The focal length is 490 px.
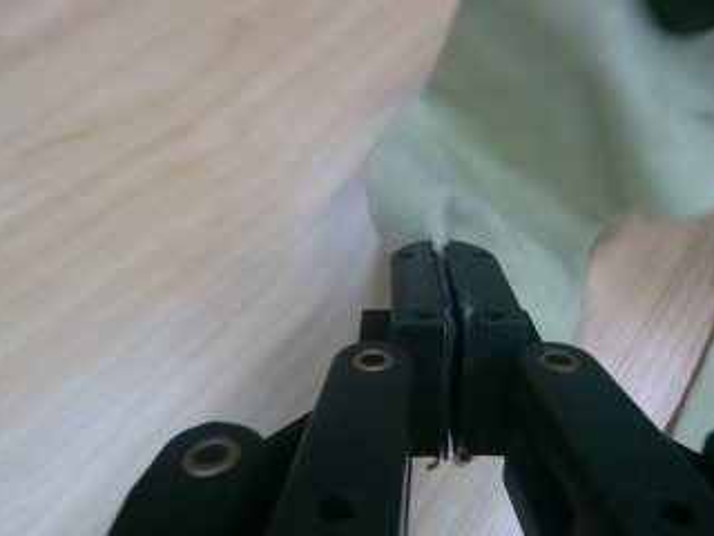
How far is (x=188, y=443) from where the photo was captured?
0.062 m

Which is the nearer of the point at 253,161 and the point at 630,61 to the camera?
the point at 630,61

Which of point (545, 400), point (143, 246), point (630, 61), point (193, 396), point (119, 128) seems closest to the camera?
point (545, 400)

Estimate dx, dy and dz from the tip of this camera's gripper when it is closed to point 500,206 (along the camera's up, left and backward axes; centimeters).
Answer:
(2.8, -3.0, -4.7)

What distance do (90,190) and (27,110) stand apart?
46 millimetres

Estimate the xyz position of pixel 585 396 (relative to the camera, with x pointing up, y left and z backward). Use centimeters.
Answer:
(-1.7, -3.1, -6.3)

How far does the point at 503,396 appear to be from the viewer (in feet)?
0.259

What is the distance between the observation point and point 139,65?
197mm

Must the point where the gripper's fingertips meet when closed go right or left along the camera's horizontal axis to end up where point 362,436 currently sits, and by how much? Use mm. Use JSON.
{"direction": "left", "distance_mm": 17}

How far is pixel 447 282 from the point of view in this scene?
0.306ft

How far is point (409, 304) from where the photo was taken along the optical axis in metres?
0.085

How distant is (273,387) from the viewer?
0.471 feet

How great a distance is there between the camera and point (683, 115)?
0.122m

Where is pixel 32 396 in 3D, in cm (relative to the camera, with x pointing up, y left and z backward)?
(-3.6, 9.1, -14.2)

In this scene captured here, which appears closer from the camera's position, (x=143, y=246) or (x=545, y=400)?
(x=545, y=400)

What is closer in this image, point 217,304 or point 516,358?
point 516,358

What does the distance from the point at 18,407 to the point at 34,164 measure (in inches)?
3.33

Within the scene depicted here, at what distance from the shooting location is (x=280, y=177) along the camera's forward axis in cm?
17.5

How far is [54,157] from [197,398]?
0.339 ft

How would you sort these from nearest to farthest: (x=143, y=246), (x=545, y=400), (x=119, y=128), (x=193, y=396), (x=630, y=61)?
1. (x=545, y=400)
2. (x=630, y=61)
3. (x=193, y=396)
4. (x=143, y=246)
5. (x=119, y=128)

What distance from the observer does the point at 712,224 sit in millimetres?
170

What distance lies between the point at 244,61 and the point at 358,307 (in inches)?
4.55

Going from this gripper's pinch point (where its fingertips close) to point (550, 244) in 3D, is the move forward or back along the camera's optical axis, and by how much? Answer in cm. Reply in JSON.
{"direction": "forward", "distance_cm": 4.5}

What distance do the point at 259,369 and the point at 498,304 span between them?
0.284 feet

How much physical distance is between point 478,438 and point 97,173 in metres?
0.158

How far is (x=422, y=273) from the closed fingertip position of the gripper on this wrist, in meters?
0.019

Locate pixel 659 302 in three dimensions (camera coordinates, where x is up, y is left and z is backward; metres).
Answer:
(-0.012, -0.103, -0.156)
